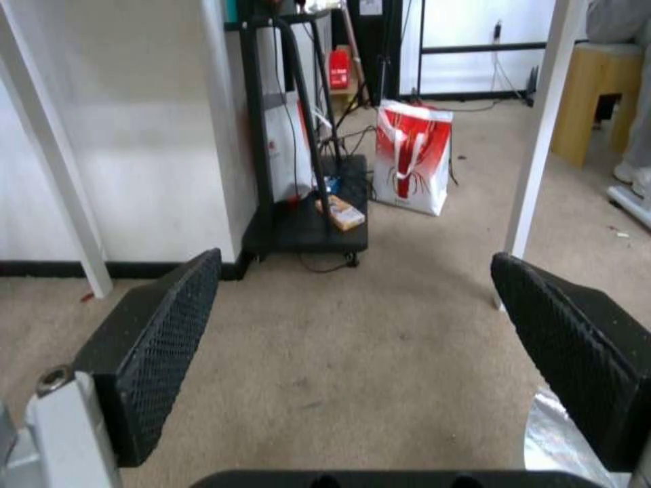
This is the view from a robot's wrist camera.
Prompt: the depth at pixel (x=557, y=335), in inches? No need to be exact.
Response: 3 in.

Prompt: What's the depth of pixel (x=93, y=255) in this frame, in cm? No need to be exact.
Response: 100 cm.

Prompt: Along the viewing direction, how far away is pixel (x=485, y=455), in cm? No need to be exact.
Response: 61 cm.

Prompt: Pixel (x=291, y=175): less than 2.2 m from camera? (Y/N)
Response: Y.

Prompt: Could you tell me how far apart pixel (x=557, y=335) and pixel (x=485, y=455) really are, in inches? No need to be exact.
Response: 25 in.

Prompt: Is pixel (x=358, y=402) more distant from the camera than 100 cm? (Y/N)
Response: N.

